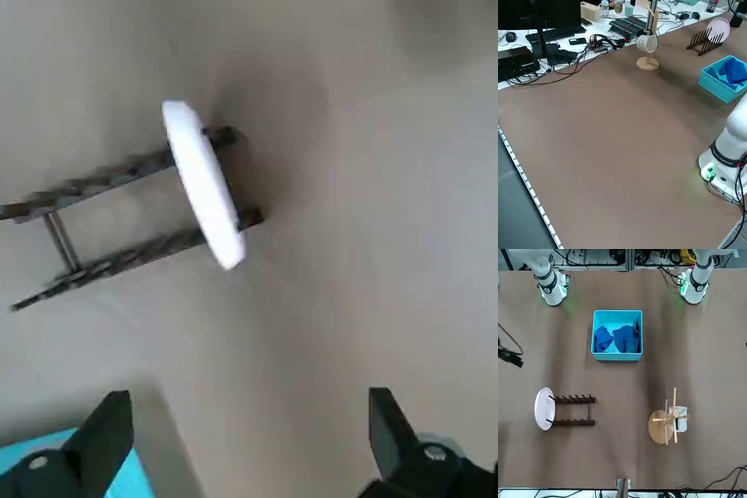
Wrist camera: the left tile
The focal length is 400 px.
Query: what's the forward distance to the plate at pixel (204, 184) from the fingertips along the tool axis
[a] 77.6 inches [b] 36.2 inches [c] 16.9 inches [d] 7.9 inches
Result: d
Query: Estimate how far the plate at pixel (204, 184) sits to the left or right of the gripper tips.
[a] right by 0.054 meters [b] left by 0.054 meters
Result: b
